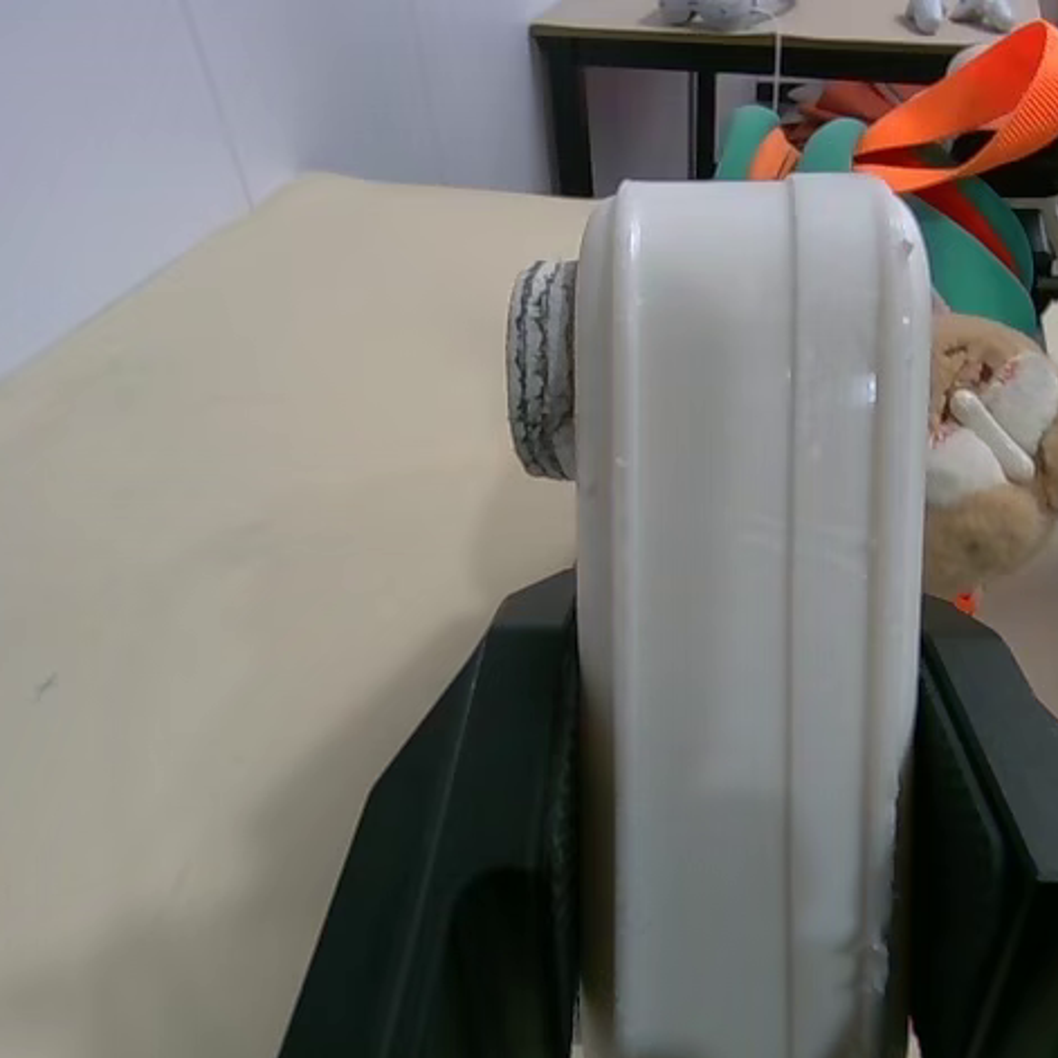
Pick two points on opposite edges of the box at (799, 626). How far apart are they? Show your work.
True size ≈ 2.6 cm
Endpoints: (578, 626), (919, 626)
Size in pixels = 919 - 578 = 341 px
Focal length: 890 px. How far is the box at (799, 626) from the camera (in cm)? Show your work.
Depth = focal length * true size / size in pixels = 890 * 2.6 / 341 = 6.8 cm
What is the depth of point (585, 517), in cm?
6.9
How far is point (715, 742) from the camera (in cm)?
6.5
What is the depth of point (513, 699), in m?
0.07
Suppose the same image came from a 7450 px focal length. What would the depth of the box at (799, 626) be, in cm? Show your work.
Depth = focal length * true size / size in pixels = 7450 * 2.6 / 341 = 56.8 cm
